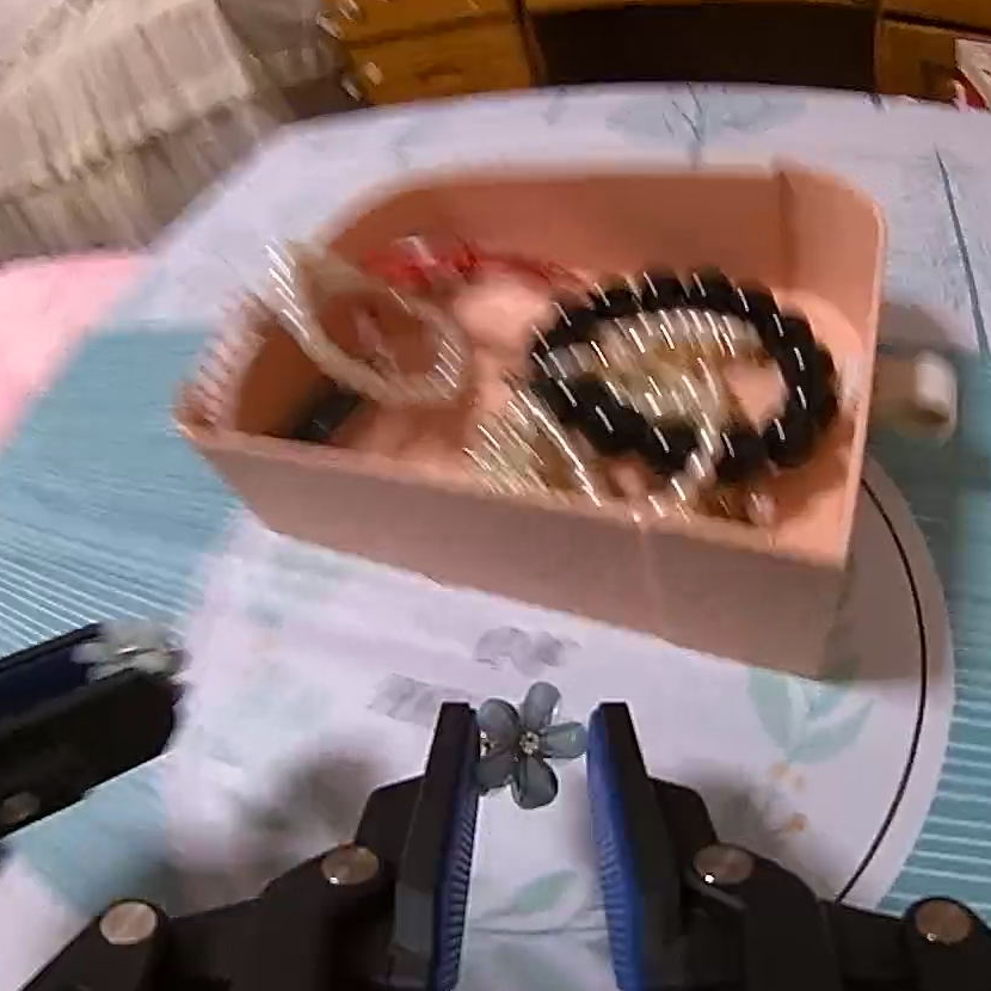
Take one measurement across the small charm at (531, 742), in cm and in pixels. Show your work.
Real size ≈ 2.3 cm
Edge pixels: (531, 685), (531, 808)
Size in pixels = 808 - 685 = 123 px
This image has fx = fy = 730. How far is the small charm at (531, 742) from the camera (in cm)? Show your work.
Depth = focal length × real size / size in pixels = 730 × 2.3 / 123 = 13.7 cm
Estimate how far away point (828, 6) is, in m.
0.70
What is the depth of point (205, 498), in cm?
23.6
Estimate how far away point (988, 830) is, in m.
0.12
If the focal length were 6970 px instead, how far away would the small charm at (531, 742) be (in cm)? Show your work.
Depth = focal length × real size / size in pixels = 6970 × 2.3 / 123 = 130.3 cm
